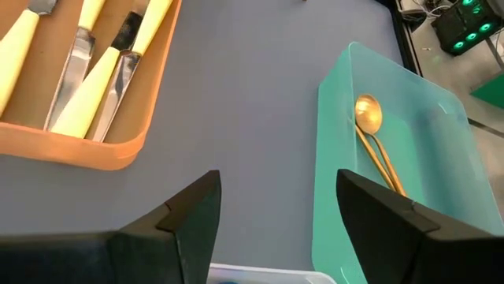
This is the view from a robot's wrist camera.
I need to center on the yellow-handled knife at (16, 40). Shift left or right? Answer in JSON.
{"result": "left"}
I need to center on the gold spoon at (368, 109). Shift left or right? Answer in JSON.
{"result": "right"}
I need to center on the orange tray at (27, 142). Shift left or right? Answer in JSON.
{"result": "left"}
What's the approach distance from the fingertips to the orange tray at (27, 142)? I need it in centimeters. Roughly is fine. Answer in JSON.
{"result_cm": 4}
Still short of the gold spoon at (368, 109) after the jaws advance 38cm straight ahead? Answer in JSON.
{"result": false}
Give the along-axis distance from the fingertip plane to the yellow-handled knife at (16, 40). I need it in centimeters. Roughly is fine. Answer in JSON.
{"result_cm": 12}
